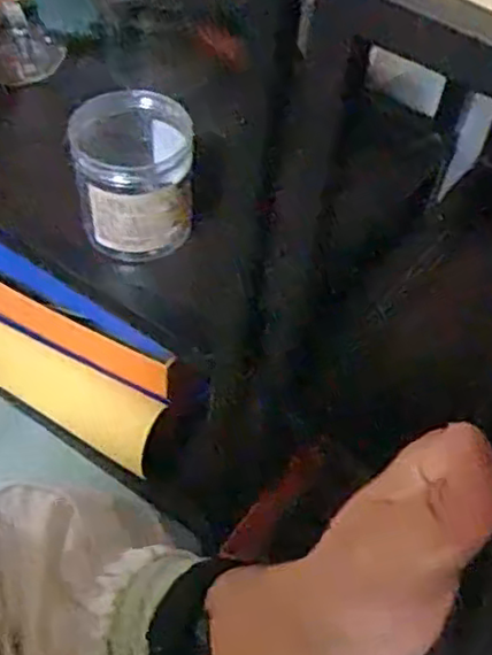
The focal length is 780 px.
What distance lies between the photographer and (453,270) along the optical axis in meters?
0.586

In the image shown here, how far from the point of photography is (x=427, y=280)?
595 millimetres

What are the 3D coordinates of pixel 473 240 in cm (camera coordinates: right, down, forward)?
(16.4, -6.3, 56.6)

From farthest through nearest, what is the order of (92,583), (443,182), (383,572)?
(443,182)
(92,583)
(383,572)

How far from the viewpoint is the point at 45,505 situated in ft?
1.182

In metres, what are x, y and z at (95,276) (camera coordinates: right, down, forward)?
(-0.120, -0.041, 0.628)

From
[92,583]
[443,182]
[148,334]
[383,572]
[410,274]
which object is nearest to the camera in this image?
[383,572]

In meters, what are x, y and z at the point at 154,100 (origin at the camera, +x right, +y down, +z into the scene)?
(-0.065, -0.161, 0.562)

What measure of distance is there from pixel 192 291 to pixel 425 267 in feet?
0.590

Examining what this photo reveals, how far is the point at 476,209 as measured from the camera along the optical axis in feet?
1.789

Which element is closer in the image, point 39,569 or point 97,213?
point 39,569

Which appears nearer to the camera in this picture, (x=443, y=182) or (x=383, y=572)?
(x=383, y=572)

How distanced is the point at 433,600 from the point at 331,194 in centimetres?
38.0

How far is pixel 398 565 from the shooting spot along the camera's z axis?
7.99 inches

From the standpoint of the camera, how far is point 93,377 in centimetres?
78.7

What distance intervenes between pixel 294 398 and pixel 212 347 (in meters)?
0.090

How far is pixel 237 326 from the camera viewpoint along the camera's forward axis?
644mm

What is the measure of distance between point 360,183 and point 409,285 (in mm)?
103

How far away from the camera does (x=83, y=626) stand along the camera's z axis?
336mm

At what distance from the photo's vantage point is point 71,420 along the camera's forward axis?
0.806 m

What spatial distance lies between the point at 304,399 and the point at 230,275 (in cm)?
14.9

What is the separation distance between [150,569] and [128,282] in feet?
1.013

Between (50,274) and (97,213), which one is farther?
(50,274)
